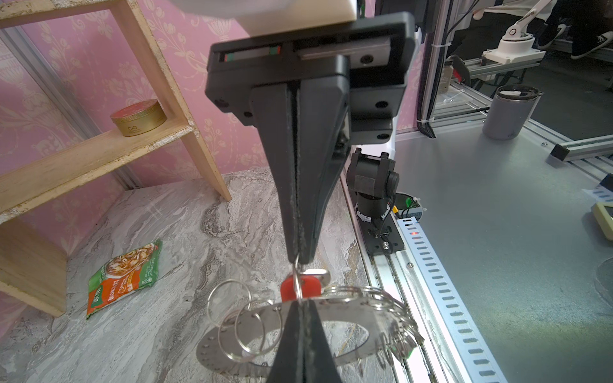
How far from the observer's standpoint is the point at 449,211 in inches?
17.87

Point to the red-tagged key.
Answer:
(291, 288)

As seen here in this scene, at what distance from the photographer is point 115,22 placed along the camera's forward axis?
510mm

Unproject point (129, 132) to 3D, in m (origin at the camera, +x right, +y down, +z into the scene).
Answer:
(-0.376, -0.111, 0.463)

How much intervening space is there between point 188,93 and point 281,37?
629 mm

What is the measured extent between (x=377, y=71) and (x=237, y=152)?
2.243 ft

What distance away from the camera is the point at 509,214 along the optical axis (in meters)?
0.426

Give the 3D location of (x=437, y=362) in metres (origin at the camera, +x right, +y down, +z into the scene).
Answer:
(0.179, 0.218, 0.287)

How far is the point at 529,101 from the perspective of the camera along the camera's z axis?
0.519 meters

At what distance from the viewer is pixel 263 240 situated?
48.1 centimetres

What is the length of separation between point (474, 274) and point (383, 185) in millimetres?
203

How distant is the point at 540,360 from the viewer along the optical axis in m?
0.272

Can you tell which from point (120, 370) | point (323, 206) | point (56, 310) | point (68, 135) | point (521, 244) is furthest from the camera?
point (68, 135)

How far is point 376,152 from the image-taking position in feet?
1.235

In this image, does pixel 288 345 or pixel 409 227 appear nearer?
pixel 288 345

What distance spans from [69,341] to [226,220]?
13.14 inches

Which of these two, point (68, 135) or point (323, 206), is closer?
point (323, 206)

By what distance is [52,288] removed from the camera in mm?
439
